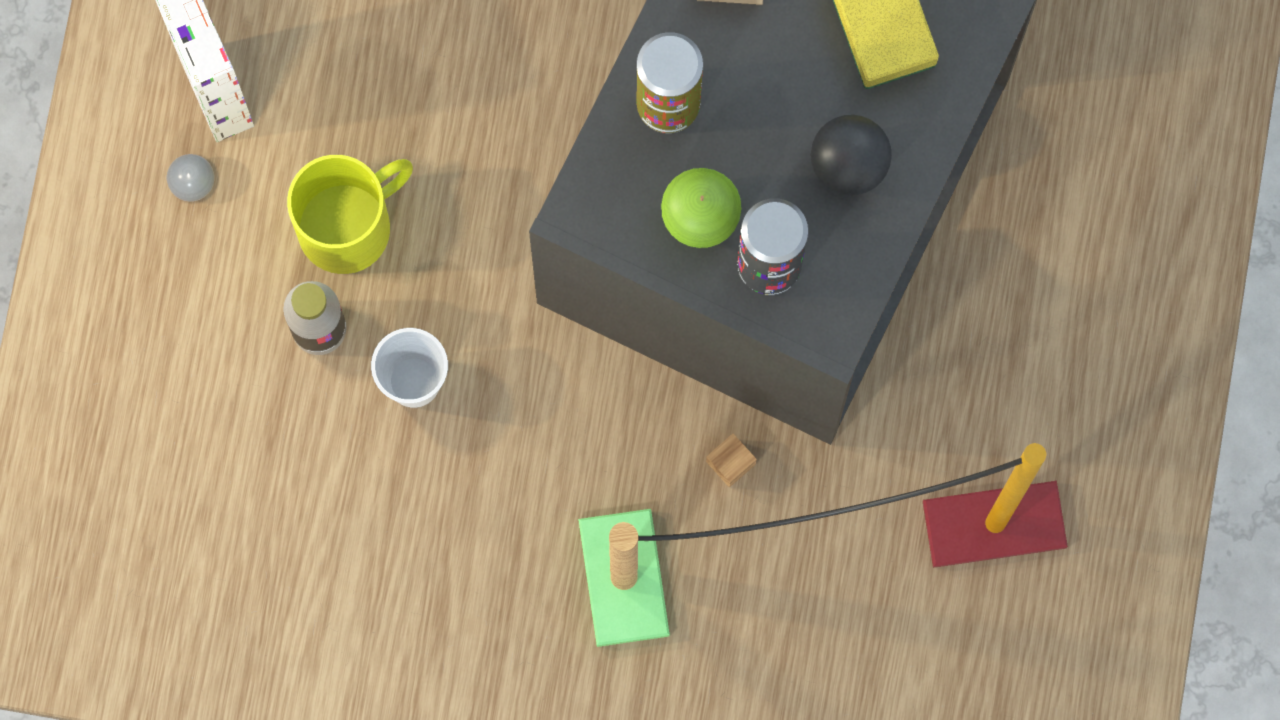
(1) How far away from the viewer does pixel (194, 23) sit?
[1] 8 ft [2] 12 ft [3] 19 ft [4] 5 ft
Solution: 2
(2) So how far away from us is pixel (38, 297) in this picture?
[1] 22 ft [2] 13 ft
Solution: 2
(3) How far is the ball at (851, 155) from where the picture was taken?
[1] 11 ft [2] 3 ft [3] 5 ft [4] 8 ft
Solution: 1
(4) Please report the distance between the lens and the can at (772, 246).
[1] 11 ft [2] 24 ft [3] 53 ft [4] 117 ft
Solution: 1
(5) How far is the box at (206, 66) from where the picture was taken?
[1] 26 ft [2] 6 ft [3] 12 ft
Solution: 3
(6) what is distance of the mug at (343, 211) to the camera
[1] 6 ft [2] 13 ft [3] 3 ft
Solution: 2
